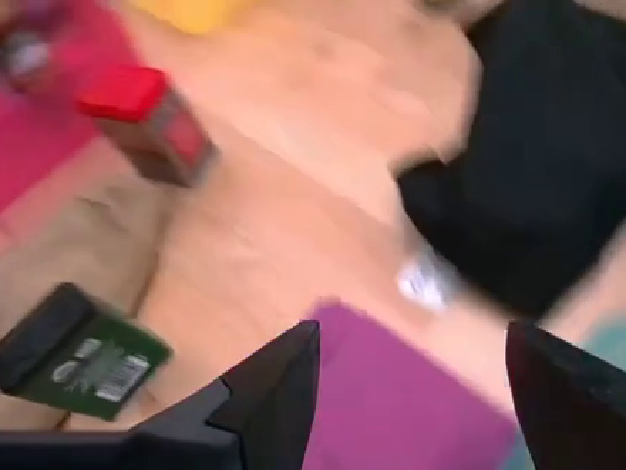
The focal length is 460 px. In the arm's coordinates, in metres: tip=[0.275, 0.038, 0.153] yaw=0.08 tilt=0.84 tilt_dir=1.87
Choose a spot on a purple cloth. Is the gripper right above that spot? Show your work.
Purple cloth: pixel (413, 442)
Spot straight below the gripper: (457, 417)
Gap right in the picture: about -0.022 m
Gap up in the picture: about -0.012 m
Picture right, in the arm's axes = (cos(yaw), sin(yaw)) = (cos(0.08), sin(0.08)) = (0.997, 0.080)
Picture up, in the arm's axes = (-sin(yaw), cos(yaw)) = (-0.080, 0.997)
Move = gap right * picture right + gap up * picture up = -0.022 * (0.997, 0.080) + (-0.012) * (-0.080, 0.997) = (-0.021, -0.014) m
New position = tip + move = (0.275, 0.038) + (-0.021, -0.014) = (0.254, 0.024) m
Distance to move = sqrt((-0.021)^2 + (-0.014)^2) = 0.025 m
Lined up (within 0.02 m)? 0.025 >= 0.02, so no
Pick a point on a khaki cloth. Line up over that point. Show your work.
Khaki cloth: pixel (93, 249)
Spot straight below the gripper: (457, 417)
Gap right in the picture: about -0.241 m
Gap up in the picture: about 0.113 m
Picture right, in the arm's axes = (cos(yaw), sin(yaw)) = (cos(0.08), sin(0.08)) = (0.997, 0.080)
Picture up, in the arm's axes = (-sin(yaw), cos(yaw)) = (-0.080, 0.997)
Move = gap right * picture right + gap up * picture up = -0.241 * (0.997, 0.080) + 0.113 * (-0.080, 0.997) = (-0.249, 0.093) m
New position = tip + move = (0.275, 0.038) + (-0.249, 0.093) = (0.026, 0.131) m
Distance to move = sqrt((-0.249)^2 + 0.093^2) = 0.266 m
Lined up already (within 0.02 m)? 0.266 >= 0.02, so no
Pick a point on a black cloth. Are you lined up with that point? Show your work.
Black cloth: pixel (592, 84)
Spot straight below the gripper: (457, 417)
Gap right in the picture: about 0.108 m
Gap up in the picture: about 0.217 m
Picture right, in the arm's axes = (cos(yaw), sin(yaw)) = (cos(0.08), sin(0.08)) = (0.997, 0.080)
Picture up, in the arm's axes = (-sin(yaw), cos(yaw)) = (-0.080, 0.997)
Move = gap right * picture right + gap up * picture up = 0.108 * (0.997, 0.080) + 0.217 * (-0.080, 0.997) = (0.090, 0.225) m
New position = tip + move = (0.275, 0.038) + (0.090, 0.225) = (0.365, 0.263) m
Distance to move = sqrt(0.090^2 + 0.225^2) = 0.242 m
Lined up (within 0.02 m)? 0.242 >= 0.02, so no
